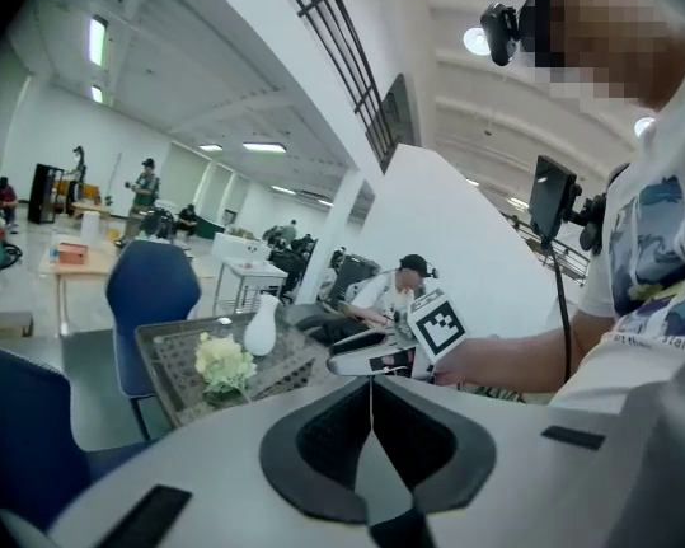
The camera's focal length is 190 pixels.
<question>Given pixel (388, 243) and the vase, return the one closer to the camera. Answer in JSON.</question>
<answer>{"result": "vase"}</answer>
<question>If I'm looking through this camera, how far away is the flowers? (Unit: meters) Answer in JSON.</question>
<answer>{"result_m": 0.44}</answer>
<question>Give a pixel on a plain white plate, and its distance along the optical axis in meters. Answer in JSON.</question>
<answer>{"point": null, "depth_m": null}</answer>
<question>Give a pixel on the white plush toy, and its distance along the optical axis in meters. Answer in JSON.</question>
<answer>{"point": null, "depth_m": null}</answer>
